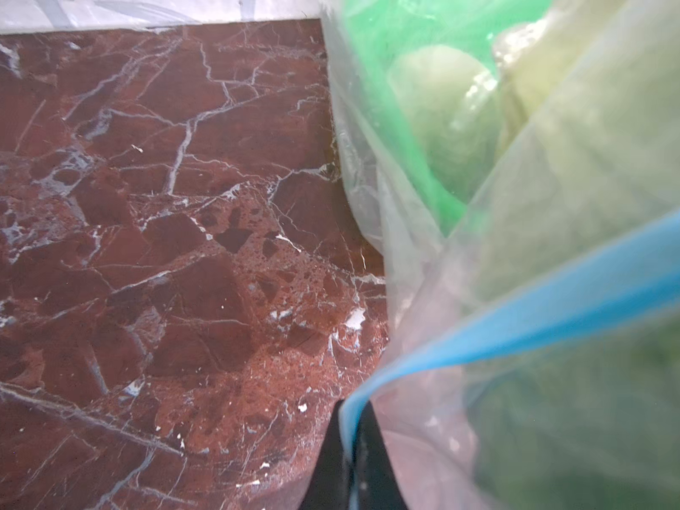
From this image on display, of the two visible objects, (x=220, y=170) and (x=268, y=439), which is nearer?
(x=268, y=439)

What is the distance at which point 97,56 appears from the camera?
0.32 metres

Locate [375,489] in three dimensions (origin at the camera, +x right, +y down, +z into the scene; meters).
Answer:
(0.008, 0.047, 0.061)

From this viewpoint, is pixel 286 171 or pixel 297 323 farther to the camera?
pixel 286 171

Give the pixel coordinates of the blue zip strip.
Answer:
(569, 304)

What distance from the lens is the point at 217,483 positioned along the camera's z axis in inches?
8.13

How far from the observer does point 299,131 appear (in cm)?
31.8

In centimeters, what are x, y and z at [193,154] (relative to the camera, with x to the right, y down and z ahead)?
(-14.4, -9.4, 29.2)

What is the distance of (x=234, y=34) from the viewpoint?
13.97 inches

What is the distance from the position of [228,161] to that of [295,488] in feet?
0.89

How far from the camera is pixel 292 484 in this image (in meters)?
0.21

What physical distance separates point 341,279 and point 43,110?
0.32 metres

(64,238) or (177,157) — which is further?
(177,157)

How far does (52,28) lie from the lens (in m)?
0.33

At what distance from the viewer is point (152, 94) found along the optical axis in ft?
1.02

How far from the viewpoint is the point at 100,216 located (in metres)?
0.26

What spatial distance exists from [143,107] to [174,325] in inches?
8.47

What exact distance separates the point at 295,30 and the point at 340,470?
1.454 ft
